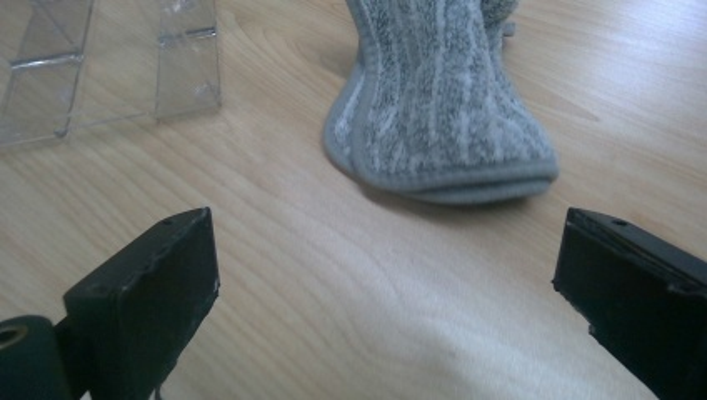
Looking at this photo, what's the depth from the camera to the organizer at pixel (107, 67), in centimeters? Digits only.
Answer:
25.4
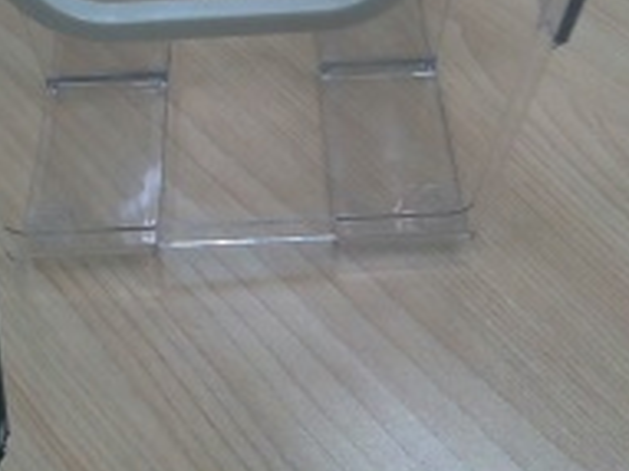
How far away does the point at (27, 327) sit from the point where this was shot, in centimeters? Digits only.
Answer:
21.1
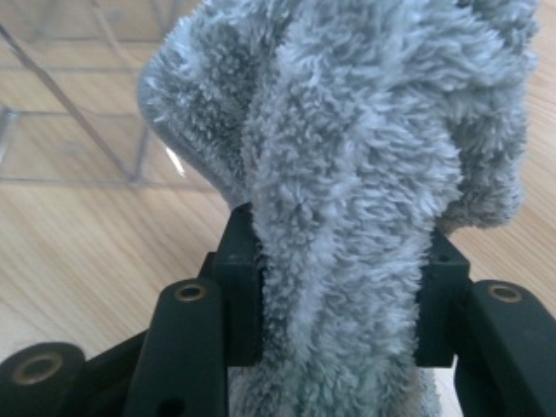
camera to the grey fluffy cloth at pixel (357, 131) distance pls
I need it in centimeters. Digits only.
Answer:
6.6
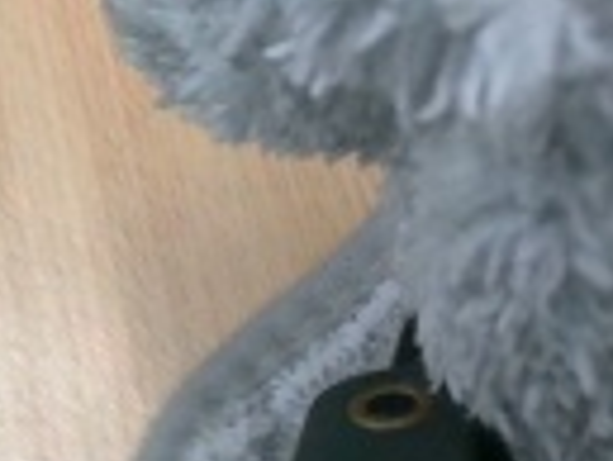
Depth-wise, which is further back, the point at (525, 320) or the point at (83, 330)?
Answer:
point at (83, 330)
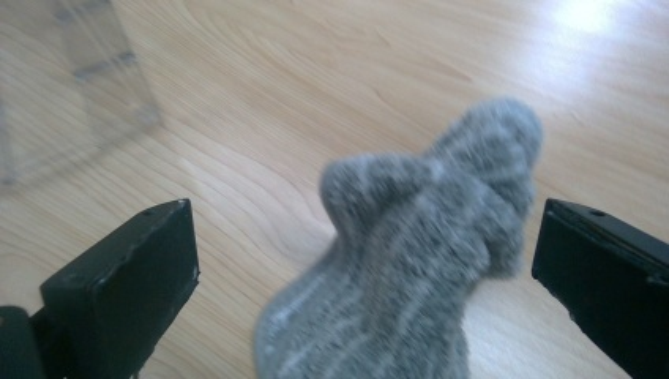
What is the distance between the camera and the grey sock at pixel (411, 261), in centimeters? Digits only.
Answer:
12.4
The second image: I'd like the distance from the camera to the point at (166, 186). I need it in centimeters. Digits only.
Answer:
24.0
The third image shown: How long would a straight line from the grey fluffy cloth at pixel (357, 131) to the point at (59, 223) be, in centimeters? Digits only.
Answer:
17.0
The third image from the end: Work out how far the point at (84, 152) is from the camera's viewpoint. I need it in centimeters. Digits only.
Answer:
20.1
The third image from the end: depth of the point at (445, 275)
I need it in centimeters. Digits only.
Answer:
7.3
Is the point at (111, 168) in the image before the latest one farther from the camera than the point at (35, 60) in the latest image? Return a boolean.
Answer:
False
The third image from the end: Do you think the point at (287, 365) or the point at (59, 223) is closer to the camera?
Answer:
point at (287, 365)
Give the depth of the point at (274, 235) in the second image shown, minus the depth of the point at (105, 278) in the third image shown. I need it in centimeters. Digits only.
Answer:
5.6
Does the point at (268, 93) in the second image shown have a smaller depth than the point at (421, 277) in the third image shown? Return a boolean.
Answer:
False
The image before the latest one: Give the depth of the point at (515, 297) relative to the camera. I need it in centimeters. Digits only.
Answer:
6.8
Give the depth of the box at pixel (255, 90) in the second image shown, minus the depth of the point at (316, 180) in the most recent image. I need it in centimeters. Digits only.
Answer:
3.9
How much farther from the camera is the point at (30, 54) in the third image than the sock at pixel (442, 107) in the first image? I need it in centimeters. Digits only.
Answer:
6.0
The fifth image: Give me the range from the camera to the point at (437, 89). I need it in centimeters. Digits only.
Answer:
26.1
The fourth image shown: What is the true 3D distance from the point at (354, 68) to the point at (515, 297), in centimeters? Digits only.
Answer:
2.0
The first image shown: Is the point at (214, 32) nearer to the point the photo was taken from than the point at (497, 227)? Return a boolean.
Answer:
False
